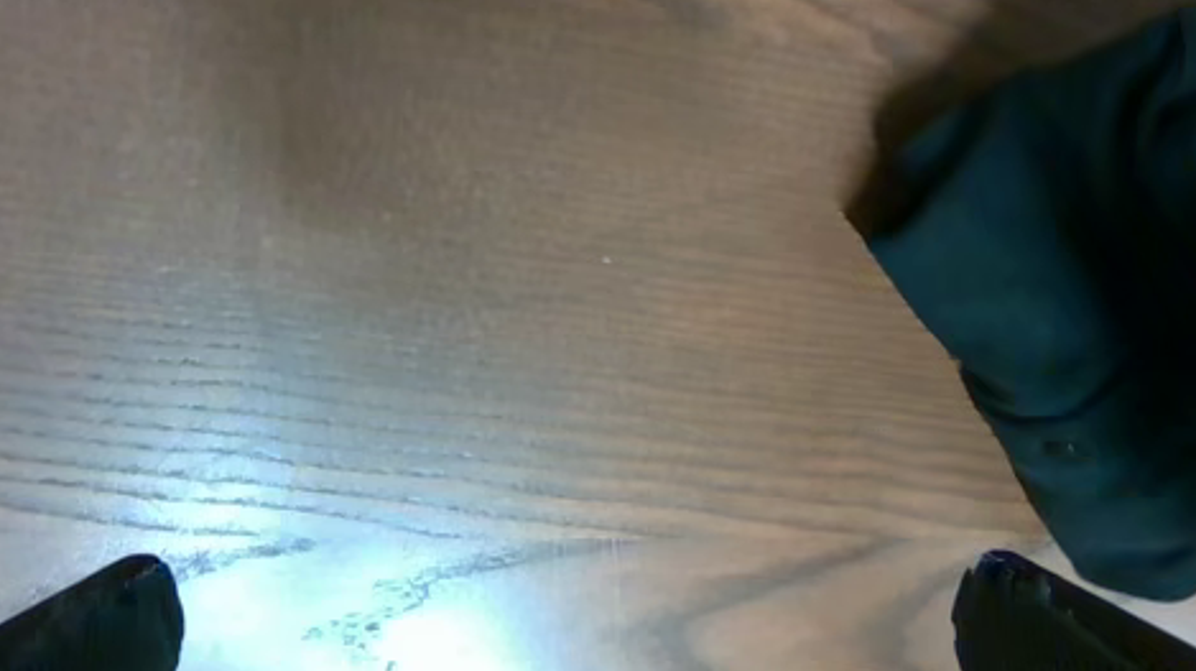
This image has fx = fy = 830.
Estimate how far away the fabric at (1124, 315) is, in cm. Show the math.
Real size ≈ 20.8 cm
Endpoints: (1124, 39), (1124, 590)
Apparent size = 590 - 39 = 551 px
Depth = focal length × real size / apparent size = 830 × 20.8 / 551 = 31.3 cm
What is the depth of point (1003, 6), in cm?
31.8
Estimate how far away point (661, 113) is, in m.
0.284
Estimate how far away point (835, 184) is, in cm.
30.6
